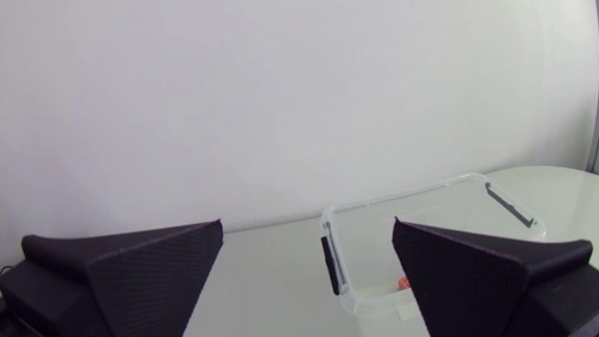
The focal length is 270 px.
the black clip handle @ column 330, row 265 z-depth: 30.2 centimeters.
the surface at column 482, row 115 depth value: 62.8 centimeters.
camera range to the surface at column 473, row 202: 38.5 centimeters.
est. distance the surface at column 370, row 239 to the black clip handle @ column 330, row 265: 29.3 centimeters.
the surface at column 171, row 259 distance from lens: 6.8 centimeters.
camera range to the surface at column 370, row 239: 56.6 centimeters.
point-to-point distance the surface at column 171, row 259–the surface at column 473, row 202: 46.0 centimeters.
